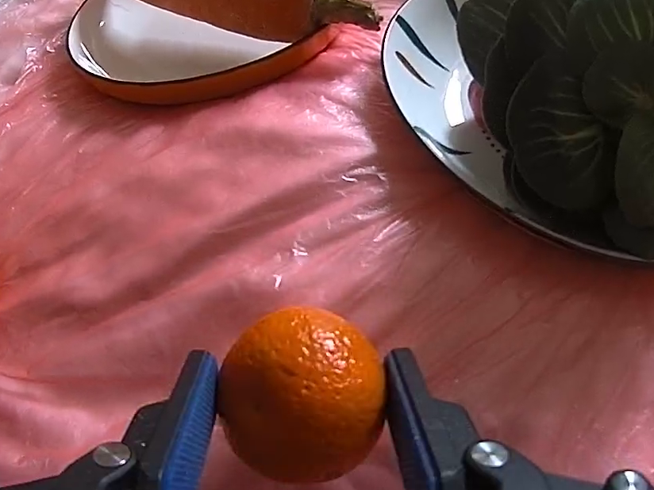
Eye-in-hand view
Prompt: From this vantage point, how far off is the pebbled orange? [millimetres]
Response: ~99 mm

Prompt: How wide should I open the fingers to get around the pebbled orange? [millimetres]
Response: ~38 mm

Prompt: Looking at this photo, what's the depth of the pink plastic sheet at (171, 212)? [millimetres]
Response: ~184 mm

